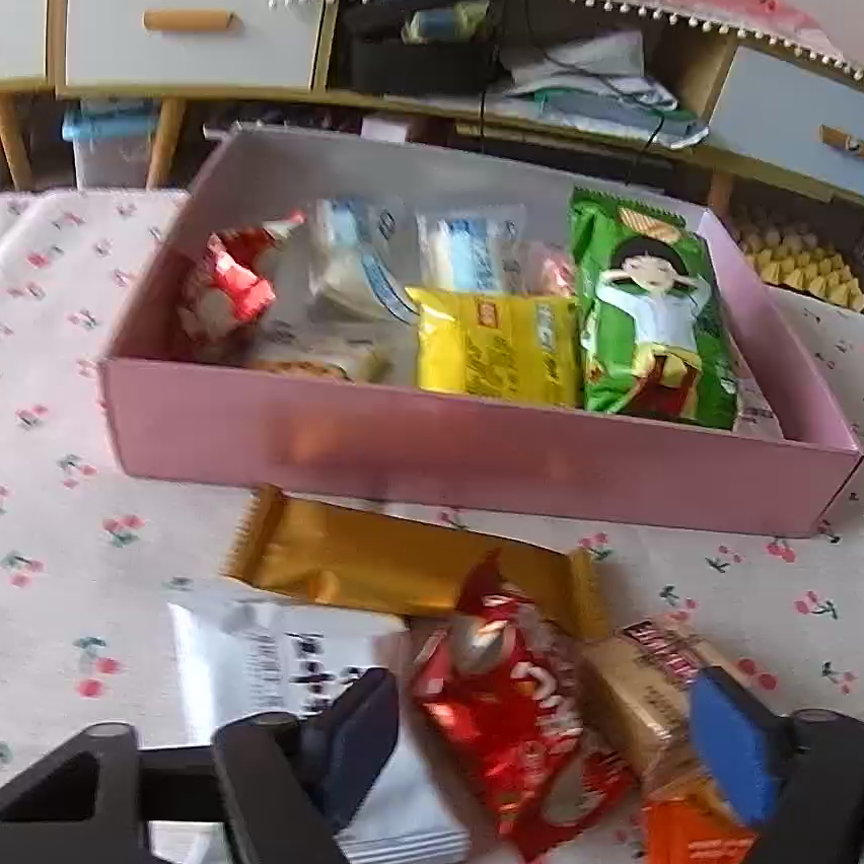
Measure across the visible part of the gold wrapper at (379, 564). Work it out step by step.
Real size ≈ 10.8 cm
Endpoints: (237, 536), (606, 609)
Apparent size = sqrt((606 - 237)^2 + (609 - 536)^2) = 376 px
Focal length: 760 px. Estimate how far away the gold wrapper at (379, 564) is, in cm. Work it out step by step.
Depth = focal length * real size / apparent size = 760 * 10.8 / 376 = 21.8 cm
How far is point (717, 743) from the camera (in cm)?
11.7
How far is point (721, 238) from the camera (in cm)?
35.8
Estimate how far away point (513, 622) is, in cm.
17.1
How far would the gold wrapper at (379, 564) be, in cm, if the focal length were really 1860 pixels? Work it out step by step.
Depth = focal length * real size / apparent size = 1860 * 10.8 / 376 = 53.4 cm
